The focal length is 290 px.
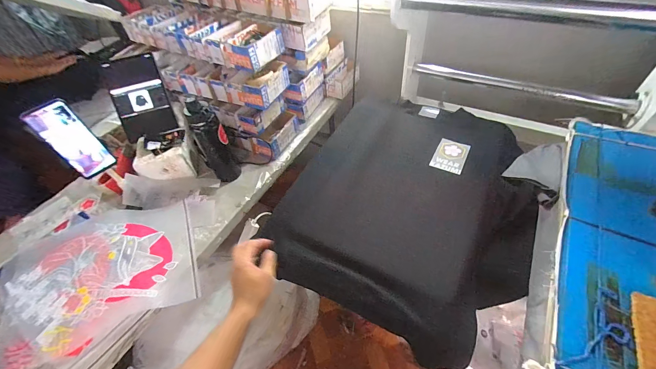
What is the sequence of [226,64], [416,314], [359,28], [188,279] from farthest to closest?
[359,28] → [226,64] → [188,279] → [416,314]

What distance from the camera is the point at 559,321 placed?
1.433 feet

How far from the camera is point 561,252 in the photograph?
0.51 m

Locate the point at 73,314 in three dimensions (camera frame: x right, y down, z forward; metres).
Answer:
(-0.577, 0.295, 0.656)

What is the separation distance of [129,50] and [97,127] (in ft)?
1.18

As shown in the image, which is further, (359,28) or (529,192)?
(359,28)

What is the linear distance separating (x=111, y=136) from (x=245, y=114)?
56.1cm

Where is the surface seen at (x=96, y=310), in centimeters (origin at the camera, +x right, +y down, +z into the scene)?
(-52.4, 28.5, 65.5)

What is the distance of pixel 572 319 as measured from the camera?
0.43 meters

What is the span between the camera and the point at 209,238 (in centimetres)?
80.3

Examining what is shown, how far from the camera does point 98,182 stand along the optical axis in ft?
3.16

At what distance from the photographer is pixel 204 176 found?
3.275ft

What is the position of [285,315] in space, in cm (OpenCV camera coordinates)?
(-14.4, 45.0, 99.2)

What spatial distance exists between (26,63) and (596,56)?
8.660 feet

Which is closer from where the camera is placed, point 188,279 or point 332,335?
point 188,279

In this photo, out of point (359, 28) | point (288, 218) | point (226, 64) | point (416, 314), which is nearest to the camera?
point (416, 314)

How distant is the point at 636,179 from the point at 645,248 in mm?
171

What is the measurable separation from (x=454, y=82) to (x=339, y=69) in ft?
1.48

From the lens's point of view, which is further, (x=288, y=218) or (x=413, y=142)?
(x=413, y=142)

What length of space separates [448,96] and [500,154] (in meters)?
0.33

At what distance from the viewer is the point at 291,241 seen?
63.9 cm

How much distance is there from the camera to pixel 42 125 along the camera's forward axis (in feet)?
1.93

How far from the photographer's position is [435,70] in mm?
927
